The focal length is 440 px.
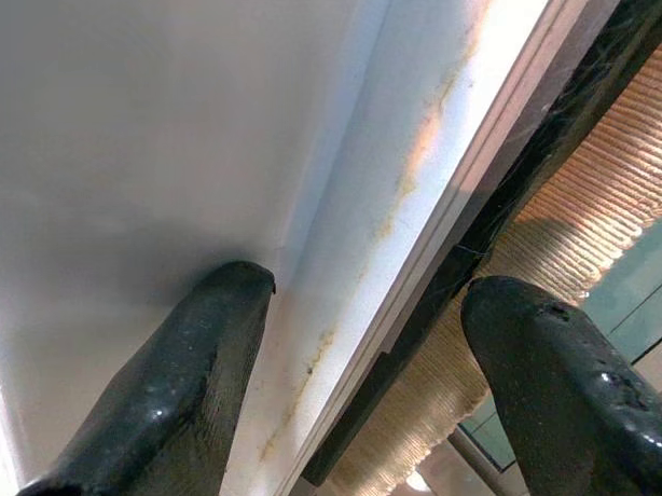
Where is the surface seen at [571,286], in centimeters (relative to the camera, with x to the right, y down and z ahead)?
(5.6, 0.9, 10.0)

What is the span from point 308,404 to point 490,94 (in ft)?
0.30

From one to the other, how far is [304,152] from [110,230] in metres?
0.04

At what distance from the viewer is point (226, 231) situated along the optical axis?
0.09 meters

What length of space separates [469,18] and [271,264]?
6.7cm

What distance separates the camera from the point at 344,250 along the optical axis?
0.313 feet

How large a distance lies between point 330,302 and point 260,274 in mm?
18

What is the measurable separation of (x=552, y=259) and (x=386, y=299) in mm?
43

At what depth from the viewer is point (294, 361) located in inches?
4.69

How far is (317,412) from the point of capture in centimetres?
12.0

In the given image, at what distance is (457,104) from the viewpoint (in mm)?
74

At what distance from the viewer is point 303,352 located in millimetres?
115

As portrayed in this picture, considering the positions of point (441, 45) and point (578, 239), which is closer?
point (441, 45)

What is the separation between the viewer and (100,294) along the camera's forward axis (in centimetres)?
8.0

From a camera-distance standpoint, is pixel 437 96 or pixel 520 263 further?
pixel 520 263

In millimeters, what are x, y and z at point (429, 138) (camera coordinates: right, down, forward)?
(18, -20, 78)

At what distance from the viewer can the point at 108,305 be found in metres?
0.08

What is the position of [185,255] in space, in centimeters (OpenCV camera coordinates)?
(-2.9, 0.1, 8.8)

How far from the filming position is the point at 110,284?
0.08m

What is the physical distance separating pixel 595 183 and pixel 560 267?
0.02 metres
